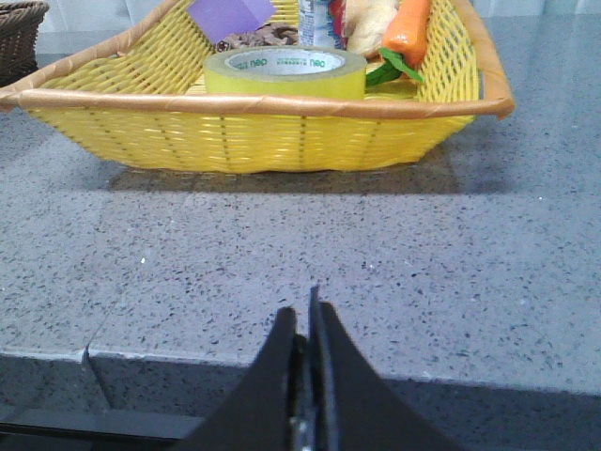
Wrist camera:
Distance between point <173, 396> and the yellow basket at <254, 137> please
14.9 centimetres.

Not the pixel distance, the real one: how far is point <475, 232> from point <405, 121>?
7.4 centimetres.

How far would I have to move to get from point <577, 119> to point <30, 332> in a straight line?
38.0 centimetres.

Please report the distance between the lens and point <173, 396>.
19.6 centimetres.

